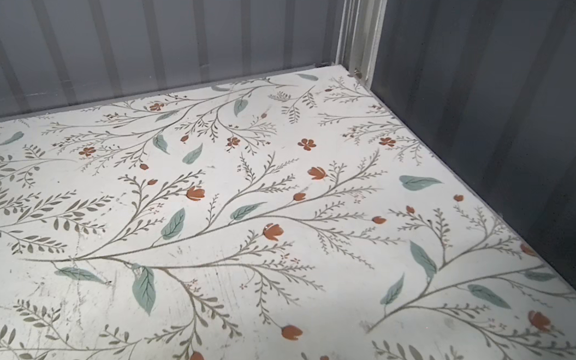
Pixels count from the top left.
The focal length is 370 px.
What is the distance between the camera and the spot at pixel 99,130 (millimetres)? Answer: 360mm
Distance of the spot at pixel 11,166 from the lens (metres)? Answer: 0.313m
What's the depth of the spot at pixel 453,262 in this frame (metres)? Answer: 0.269m
